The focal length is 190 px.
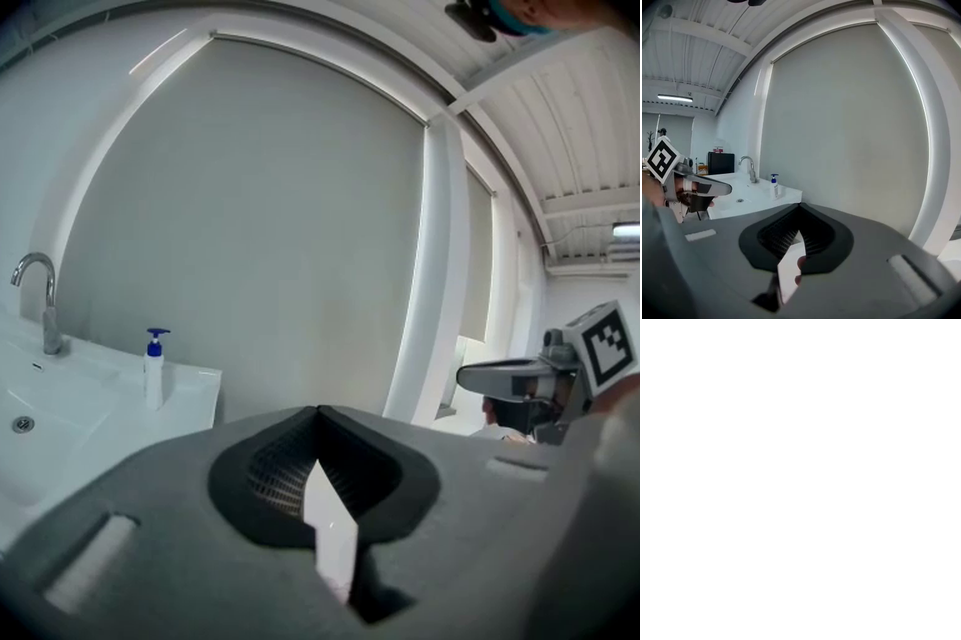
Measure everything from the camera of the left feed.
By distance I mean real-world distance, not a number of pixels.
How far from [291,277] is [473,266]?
131.6 cm

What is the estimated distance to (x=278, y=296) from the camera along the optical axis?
0.651 m

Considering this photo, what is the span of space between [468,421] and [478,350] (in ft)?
2.015

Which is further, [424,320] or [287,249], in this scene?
[424,320]

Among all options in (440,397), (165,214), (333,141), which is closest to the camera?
(165,214)

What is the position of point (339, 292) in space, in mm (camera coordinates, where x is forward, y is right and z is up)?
(742, 77, 107)

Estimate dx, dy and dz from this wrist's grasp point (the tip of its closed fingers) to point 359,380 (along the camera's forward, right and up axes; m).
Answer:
(0.716, 0.172, -0.224)

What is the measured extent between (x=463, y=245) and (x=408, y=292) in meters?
0.401

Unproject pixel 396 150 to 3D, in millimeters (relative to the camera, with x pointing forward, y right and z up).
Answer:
(799, 427, 948)

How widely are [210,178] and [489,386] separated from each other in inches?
34.30

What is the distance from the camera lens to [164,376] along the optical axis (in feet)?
1.277

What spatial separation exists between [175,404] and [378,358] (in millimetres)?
787

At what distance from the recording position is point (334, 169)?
680 mm

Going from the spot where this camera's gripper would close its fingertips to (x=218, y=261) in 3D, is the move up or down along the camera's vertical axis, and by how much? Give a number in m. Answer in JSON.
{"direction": "up", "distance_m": 0.243}

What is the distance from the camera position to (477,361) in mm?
1334

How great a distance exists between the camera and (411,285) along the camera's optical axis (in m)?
0.909

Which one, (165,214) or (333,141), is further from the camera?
(333,141)

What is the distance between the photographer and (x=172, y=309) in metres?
0.520

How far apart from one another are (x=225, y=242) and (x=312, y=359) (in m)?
0.527

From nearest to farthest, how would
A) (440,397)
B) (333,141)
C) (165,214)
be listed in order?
(165,214)
(333,141)
(440,397)

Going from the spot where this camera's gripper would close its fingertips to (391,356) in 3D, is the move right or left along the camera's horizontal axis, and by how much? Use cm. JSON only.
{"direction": "right", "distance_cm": 34.9}

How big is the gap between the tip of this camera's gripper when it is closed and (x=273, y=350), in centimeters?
58.1

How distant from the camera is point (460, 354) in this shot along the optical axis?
57.71 inches

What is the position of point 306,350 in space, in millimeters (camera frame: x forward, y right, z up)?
(713, -50, -117)

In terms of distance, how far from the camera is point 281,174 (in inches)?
23.76

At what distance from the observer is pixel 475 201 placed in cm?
111.9
